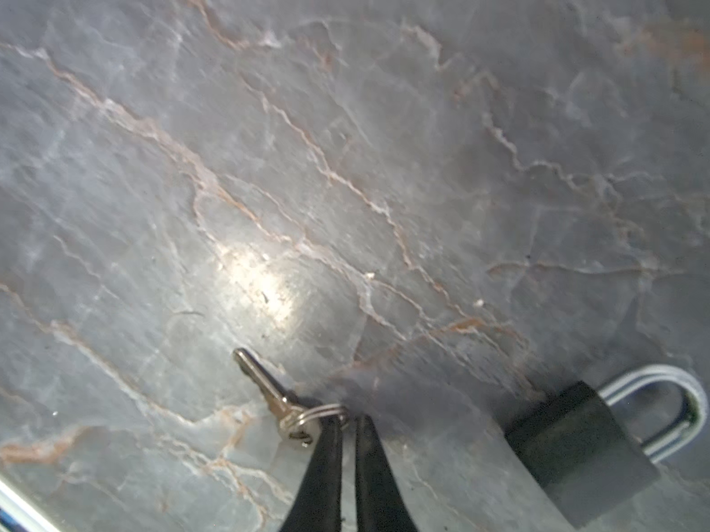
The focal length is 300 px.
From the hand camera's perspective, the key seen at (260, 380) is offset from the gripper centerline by 0.9 cm up.
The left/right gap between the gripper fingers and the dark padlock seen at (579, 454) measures 6.6 cm to the right.
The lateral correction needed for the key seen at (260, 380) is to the left.
